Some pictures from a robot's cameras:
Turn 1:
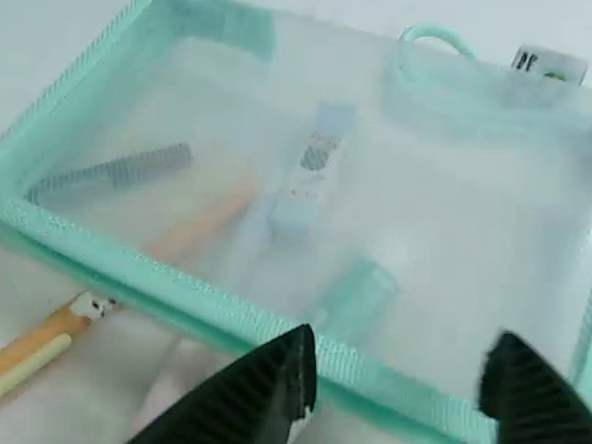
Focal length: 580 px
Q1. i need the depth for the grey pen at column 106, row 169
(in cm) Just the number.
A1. 24.4

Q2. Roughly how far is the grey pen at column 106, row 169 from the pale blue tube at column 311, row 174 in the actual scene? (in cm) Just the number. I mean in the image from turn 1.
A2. 8.3

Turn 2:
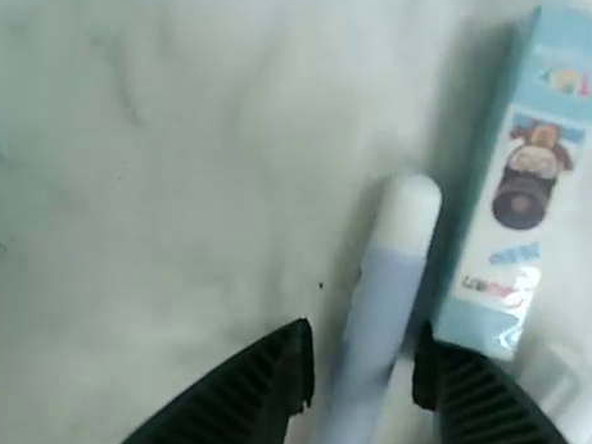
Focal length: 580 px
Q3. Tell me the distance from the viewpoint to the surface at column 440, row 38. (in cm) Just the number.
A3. 11.2

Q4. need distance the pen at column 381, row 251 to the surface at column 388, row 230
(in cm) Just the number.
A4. 0.5

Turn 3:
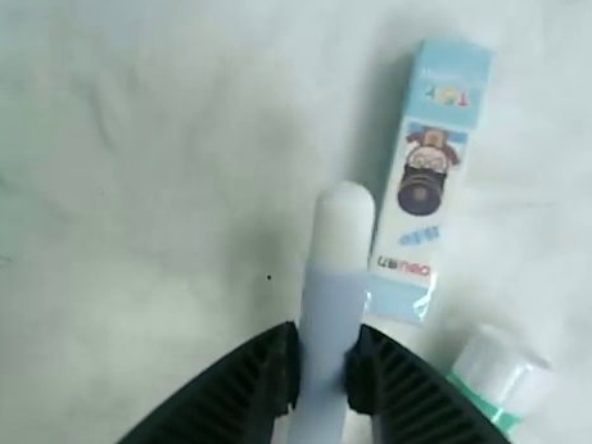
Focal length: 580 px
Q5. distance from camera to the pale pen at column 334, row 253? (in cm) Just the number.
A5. 11.7

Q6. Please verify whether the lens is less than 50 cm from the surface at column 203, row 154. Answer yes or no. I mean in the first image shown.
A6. yes

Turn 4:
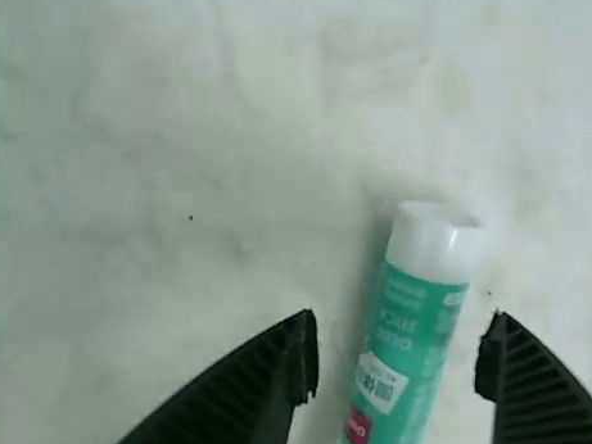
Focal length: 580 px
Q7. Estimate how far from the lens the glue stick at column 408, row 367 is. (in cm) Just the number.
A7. 13.1

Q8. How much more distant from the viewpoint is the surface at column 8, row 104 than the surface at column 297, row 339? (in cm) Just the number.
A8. 2.8

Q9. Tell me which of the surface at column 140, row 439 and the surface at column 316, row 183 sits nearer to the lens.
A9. surface at column 140, row 439

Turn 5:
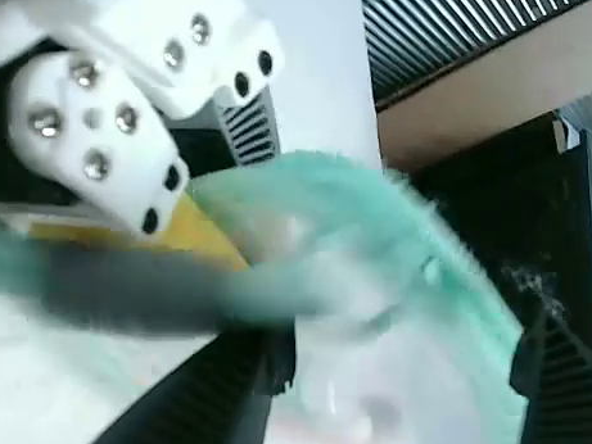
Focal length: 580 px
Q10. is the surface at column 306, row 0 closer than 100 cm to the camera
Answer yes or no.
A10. yes

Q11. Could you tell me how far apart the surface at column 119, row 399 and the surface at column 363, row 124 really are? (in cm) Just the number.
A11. 37.2

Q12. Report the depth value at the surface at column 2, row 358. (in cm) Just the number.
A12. 27.2

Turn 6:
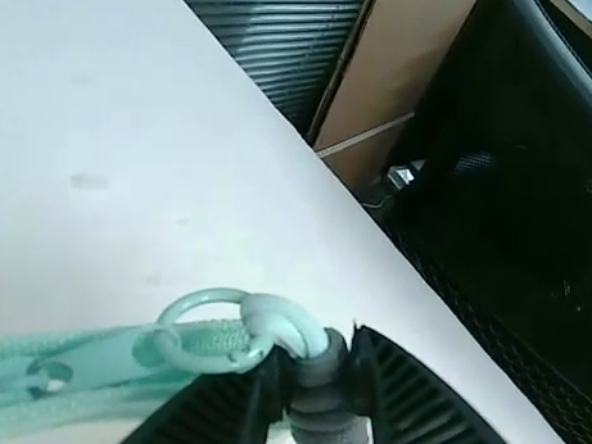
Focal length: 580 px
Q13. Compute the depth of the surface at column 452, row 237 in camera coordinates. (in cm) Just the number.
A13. 56.8

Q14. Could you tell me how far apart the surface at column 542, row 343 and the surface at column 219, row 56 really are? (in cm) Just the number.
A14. 40.7

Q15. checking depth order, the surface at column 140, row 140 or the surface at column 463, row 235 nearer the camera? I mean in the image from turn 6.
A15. surface at column 140, row 140

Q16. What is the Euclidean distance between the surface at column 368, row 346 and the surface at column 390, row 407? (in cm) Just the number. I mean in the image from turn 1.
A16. 4.1

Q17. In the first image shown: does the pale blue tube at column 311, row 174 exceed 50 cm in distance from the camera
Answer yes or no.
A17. no

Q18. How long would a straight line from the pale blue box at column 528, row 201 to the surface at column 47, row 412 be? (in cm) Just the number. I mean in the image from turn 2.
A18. 11.6

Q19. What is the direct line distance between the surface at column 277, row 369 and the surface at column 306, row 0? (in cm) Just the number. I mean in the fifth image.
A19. 48.6

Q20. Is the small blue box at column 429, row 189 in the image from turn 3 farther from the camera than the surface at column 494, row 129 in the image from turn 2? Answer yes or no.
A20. yes

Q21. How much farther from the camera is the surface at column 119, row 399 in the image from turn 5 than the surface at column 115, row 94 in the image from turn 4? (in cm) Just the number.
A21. 16.4

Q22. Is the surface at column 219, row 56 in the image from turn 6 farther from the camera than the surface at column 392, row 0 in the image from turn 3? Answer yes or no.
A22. yes

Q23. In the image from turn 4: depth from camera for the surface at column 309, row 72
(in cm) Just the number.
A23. 13.7

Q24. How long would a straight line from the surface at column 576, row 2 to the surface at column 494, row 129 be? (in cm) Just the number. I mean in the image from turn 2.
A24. 2.9

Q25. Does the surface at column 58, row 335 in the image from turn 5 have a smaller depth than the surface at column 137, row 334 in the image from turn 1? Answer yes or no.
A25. no

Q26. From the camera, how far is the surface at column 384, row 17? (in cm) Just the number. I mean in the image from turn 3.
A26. 13.5

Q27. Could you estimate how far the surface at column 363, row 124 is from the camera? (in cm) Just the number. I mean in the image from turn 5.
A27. 58.5

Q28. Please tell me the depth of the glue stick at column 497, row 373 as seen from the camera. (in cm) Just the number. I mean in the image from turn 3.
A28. 13.1

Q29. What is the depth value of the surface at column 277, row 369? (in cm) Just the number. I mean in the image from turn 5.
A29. 12.2

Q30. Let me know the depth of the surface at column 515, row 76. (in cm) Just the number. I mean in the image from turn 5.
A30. 102.0

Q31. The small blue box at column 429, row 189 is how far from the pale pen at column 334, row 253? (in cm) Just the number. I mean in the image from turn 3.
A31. 3.0

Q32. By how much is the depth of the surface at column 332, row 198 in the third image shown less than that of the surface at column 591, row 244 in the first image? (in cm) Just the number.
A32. 8.7

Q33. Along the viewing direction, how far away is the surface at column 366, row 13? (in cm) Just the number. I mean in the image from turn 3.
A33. 13.5

